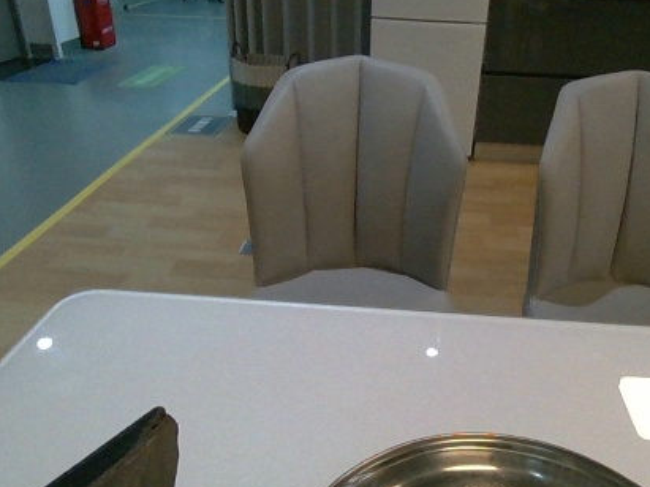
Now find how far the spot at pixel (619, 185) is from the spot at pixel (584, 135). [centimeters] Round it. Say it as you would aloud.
Fifteen centimetres.
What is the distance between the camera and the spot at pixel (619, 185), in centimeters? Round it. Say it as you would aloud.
One hundred thirty-six centimetres.
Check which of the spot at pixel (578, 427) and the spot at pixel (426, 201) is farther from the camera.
The spot at pixel (426, 201).
